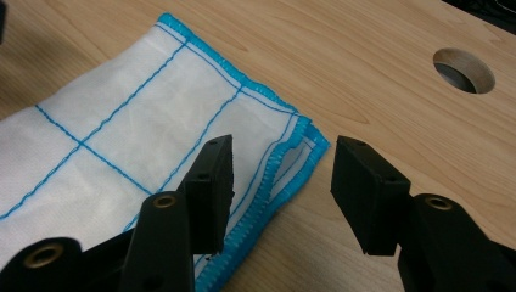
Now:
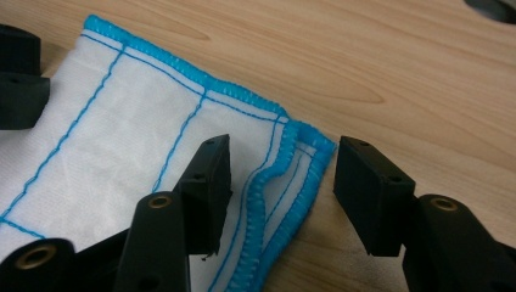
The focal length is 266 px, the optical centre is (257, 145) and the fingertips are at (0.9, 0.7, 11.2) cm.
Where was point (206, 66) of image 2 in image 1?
[243, 70]
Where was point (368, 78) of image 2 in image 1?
[359, 104]
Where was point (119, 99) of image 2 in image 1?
[177, 77]
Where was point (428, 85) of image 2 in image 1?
[401, 119]
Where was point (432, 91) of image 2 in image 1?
[402, 123]
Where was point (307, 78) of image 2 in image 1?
[316, 95]
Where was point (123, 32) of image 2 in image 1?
[188, 31]
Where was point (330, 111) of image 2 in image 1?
[329, 121]
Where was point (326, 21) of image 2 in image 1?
[336, 58]
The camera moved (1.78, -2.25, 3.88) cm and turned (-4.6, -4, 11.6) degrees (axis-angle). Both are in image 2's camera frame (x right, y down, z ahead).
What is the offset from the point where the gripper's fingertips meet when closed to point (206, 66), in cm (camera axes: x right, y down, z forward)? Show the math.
Match in image 1: (243, 70)
Lens distortion: small
With the camera's turn undone = (243, 70) rotated by (4.6, 4, -11.6) degrees = (244, 49)
Shift in x = 244 − 206 = 38 px
Pixels from centre = 244 − 257 = -13 px
Depth = (focal length × move right − pixels from centre × move ahead) / shift = (266 × 1.78 − (-13) × 3.88) / 38 = (473.48 − (-50.44)) / 38 = 523.92 / 38 = 13.8 cm
Right of the camera = (x − centre x) × depth / focal length = (206 − 257) × 13.8 / 266 = -2.6 cm
Down from the camera = (y − centre y) × depth / focal length = (66 − 145) × 13.8 / 266 = -4.1 cm
Offset = (right, down, depth) − fingertips = (-2.6, -4.1, 13.8) − (0.9, 0.7, 11.2) = (-3.5, -4.8, 2.6) cm
If I closed now, would that point be between the fingertips? no
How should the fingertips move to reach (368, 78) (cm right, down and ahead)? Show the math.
Match in image 1: (359, 104)
Lens distortion: small
With the camera's turn undone = (359, 104) rotated by (4.6, 4, -11.6) degrees = (370, 58)
Shift in y = 58 − 78 = -20 px
Pixels from centre = 58 − 145 = -87 px
Depth = (focal length × move down − pixels from centre × move ahead) / shift = (266 × (-2.25) − (-87) × 3.88) / (-20) = (-598.5 − (-337.56)) / (-20) = -260.94 / (-20) = 13.0 cm
Right of the camera = (x − centre x) × depth / focal length = (368 − 257) × 13.0 / 266 = 5.4 cm
Down from the camera = (y − centre y) × depth / focal length = (78 − 145) × 13.0 / 266 = -3.3 cm
Offset = (right, down, depth) − fingertips = (5.4, -3.3, 13.0) − (0.9, 0.7, 11.2) = (4.5, -4.0, 1.8) cm
If I closed now, would that point be between the fingertips? no
